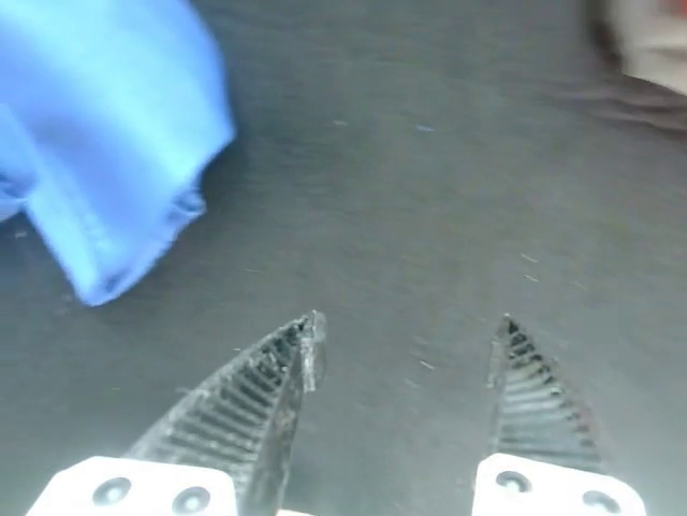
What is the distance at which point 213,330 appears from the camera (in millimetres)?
209

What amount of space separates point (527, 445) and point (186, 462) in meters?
0.06

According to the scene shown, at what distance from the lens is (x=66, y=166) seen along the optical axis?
0.19 metres

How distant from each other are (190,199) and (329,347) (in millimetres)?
84

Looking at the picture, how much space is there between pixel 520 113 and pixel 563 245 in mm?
58

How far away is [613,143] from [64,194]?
0.22 m

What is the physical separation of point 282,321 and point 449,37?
0.14 meters

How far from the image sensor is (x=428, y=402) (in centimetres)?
21.4

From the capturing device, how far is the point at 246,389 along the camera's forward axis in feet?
0.33

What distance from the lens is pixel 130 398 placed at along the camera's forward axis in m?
0.21

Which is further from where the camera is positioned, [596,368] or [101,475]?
[596,368]

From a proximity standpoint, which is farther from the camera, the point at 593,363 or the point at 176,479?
the point at 593,363

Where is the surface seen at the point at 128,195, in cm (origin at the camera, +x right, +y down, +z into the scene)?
(-8.7, -2.4, 18.6)

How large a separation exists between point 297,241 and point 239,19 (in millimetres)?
92

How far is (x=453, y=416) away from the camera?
0.706ft

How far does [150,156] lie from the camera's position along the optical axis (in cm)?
18.0

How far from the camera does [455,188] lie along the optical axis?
0.20m

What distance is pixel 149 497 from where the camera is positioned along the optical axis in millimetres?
73

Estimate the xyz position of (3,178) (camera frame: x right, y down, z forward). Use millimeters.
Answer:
(-137, -31, 189)

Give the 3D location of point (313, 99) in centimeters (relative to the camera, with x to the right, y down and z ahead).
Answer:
(-1.7, -6.5, 19.9)

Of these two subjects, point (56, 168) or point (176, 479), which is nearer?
point (176, 479)
